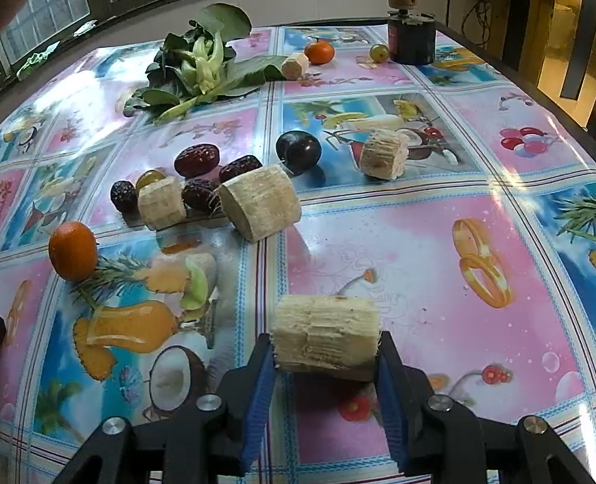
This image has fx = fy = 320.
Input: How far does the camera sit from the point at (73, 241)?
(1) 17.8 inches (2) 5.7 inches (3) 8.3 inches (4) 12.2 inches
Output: 2
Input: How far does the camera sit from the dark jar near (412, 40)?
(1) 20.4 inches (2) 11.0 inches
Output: 2
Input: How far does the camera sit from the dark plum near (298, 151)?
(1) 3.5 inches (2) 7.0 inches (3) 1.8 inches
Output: 2
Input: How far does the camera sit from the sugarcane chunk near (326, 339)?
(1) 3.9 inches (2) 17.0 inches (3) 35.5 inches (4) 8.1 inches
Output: 1
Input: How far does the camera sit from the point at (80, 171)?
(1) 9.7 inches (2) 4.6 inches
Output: 1
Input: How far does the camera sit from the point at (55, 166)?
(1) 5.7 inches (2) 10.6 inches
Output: 2
